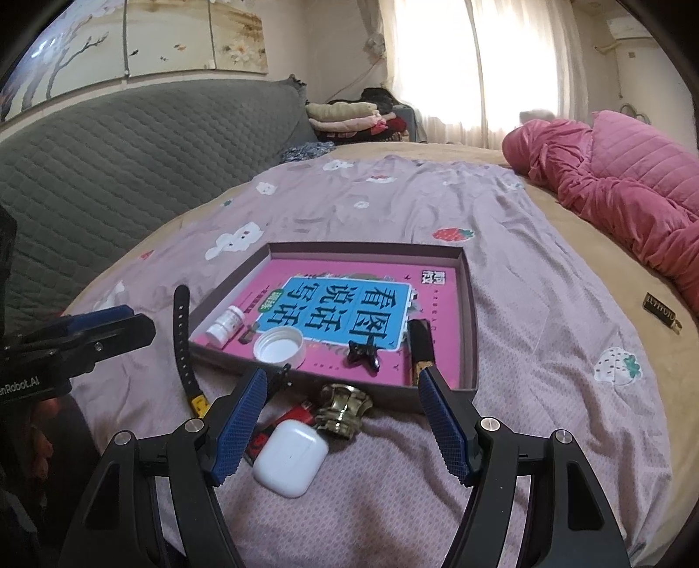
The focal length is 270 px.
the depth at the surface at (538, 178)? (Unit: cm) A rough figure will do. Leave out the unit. 66
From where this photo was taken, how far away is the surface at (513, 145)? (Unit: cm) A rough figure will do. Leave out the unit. 78
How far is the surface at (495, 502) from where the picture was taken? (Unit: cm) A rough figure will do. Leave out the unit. 4
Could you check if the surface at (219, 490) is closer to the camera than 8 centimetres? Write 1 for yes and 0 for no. 0
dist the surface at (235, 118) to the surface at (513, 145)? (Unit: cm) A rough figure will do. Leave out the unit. 123
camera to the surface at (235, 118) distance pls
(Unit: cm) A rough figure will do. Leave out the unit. 99
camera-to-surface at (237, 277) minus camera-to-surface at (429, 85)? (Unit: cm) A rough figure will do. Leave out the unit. -160
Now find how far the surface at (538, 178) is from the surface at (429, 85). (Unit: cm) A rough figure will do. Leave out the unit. 217
